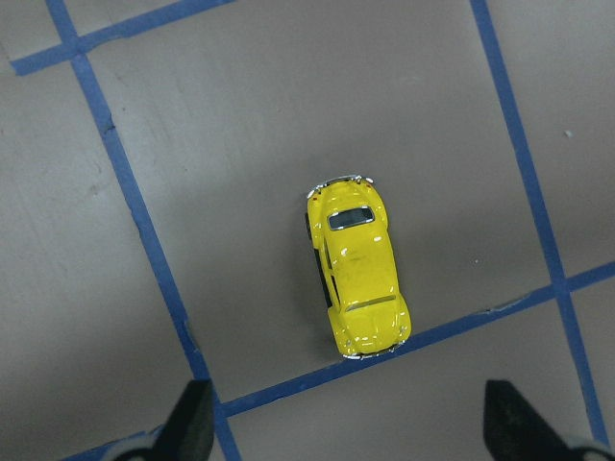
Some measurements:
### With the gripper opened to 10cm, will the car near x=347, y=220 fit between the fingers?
yes

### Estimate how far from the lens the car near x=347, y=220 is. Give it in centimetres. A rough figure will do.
approximately 25cm

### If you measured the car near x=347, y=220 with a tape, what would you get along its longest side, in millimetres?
approximately 110mm

